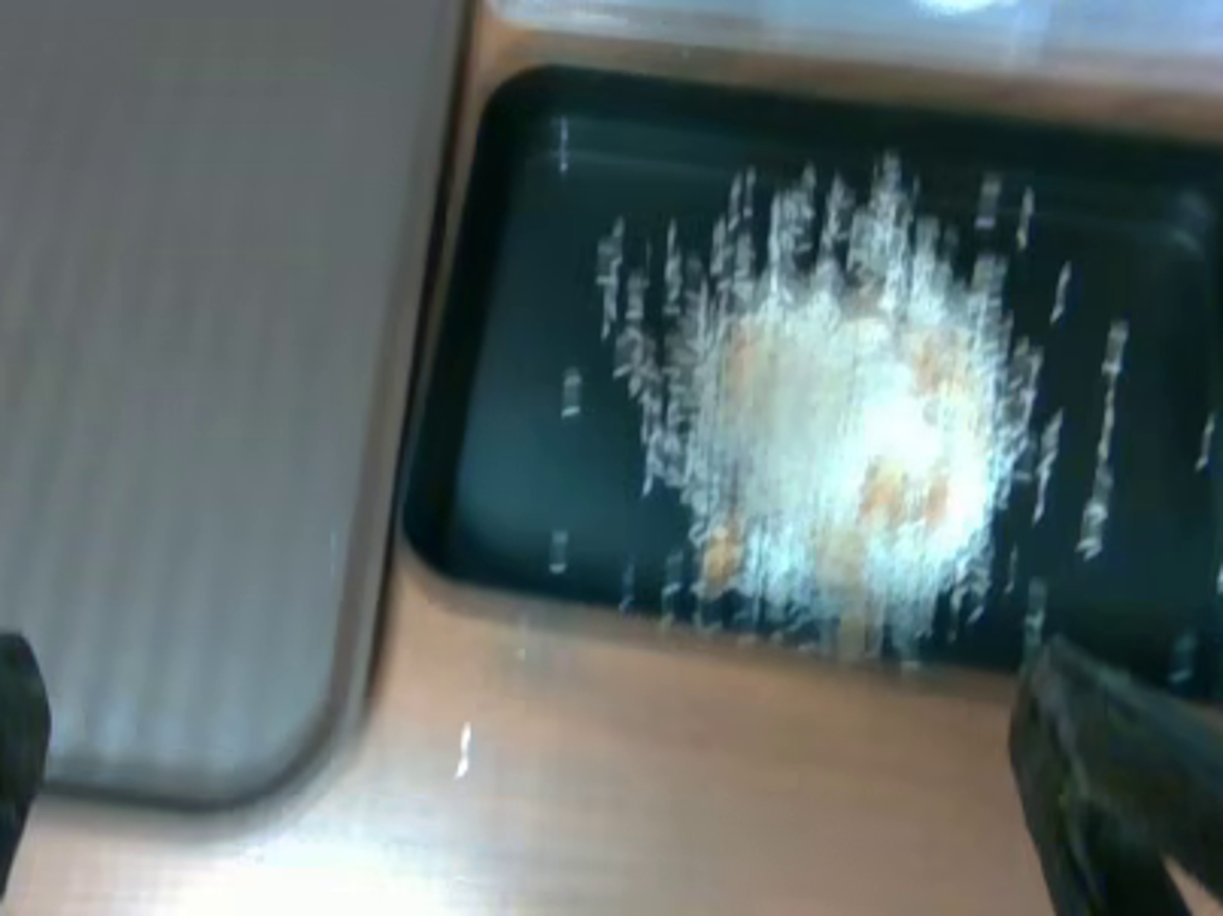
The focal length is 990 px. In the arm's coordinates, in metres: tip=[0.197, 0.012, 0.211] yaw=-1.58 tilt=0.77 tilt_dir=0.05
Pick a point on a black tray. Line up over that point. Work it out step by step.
Black tray: pixel (1182, 229)
Going straight down, the gripper lands at: (556, 716)
Offset right in the picture ≈ 0.223 m
Offset up in the picture ≈ 0.163 m
Picture right, in the arm's axes = (cos(yaw), sin(yaw)) = (cos(-1.58), sin(-1.58)) = (-0.009, -1.000)
Picture up, in the arm's axes = (-sin(yaw), cos(yaw)) = (1.000, -0.009)
Move = offset right · picture right + offset up · picture up = 0.223 · (-0.009, -1.000) + 0.163 · (1.000, -0.009) = (0.161, -0.224) m
New position = tip + move = (0.197, 0.012) + (0.161, -0.224) = (0.358, -0.212) m
Length of the move = √(0.161² + (-0.224)²) = 0.276 m
Lined up already (within 0.02 m)? 0.276 ≥ 0.02, so no
